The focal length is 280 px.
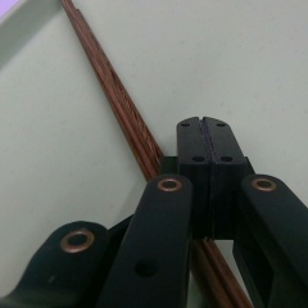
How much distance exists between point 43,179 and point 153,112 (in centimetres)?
5.3

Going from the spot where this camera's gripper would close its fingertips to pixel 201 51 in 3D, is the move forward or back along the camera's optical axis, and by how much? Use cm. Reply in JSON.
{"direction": "forward", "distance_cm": 2.9}

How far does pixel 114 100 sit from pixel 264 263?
0.294 ft

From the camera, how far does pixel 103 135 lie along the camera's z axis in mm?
122

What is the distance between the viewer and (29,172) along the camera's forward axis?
11.8 cm

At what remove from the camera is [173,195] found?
72 mm

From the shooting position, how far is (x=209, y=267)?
85 millimetres

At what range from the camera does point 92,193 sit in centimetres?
11.3

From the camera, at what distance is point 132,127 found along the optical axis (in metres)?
0.120

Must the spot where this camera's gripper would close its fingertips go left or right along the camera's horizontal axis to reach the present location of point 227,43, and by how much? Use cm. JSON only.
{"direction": "right", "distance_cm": 2.1}

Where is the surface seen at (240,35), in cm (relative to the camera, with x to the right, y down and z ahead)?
(4.4, -6.1, 13.8)

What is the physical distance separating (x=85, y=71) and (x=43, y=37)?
0.030 m

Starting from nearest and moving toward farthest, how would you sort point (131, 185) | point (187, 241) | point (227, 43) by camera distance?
1. point (187, 241)
2. point (131, 185)
3. point (227, 43)

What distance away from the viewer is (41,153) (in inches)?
4.74

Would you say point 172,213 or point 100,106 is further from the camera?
point 100,106

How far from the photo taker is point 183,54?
0.135 meters

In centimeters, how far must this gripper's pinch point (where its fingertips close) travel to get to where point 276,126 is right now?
4.0

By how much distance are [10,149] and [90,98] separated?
0.128ft

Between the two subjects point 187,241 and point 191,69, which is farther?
point 191,69

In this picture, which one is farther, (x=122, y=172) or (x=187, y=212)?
(x=122, y=172)

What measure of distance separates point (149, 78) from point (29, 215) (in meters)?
0.076

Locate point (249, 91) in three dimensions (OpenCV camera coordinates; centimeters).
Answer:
(4.5, -2.9, 12.5)

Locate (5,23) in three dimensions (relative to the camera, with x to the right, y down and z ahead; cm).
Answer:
(-6.7, -5.9, 13.4)

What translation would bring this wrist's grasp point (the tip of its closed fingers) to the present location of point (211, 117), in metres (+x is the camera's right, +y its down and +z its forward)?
(0.008, -0.011, 0.012)

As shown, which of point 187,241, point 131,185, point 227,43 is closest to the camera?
point 187,241

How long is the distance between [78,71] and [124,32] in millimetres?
31

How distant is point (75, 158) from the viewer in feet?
0.389
